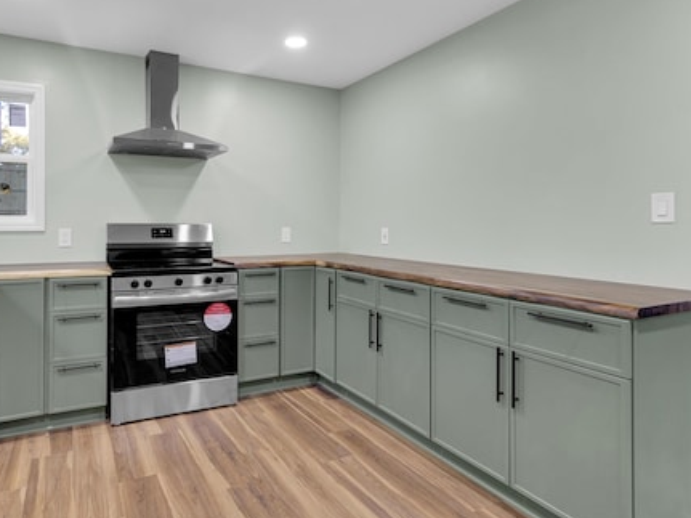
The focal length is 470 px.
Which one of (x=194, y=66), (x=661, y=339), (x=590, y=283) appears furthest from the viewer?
(x=194, y=66)

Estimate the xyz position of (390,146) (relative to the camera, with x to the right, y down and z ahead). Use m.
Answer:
(0.34, -0.89, 3.76)

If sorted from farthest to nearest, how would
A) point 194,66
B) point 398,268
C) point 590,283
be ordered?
point 194,66, point 398,268, point 590,283

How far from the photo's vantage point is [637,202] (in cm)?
231

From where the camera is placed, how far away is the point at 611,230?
2.40 m

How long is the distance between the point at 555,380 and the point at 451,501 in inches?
28.2

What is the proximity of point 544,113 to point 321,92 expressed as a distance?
2121mm

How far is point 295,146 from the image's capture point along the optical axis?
4.06 metres

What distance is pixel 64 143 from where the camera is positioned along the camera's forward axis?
3030 mm

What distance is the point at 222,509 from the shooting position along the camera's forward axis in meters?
2.02

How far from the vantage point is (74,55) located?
303 cm

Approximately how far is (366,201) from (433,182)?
2.57 feet

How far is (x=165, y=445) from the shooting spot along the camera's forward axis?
8.39ft

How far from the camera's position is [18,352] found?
2.49 meters

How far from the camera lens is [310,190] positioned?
13.7 feet

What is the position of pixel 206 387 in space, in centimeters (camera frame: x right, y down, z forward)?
(-92, 83, 305)

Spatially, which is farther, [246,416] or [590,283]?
[246,416]

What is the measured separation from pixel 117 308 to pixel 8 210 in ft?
3.71

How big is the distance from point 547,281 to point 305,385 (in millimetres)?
1917

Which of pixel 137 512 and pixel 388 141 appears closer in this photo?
pixel 137 512

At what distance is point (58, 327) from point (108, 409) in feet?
1.95

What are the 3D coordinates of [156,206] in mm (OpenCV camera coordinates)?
(-1431, -400, 3408)

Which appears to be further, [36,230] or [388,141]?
[388,141]
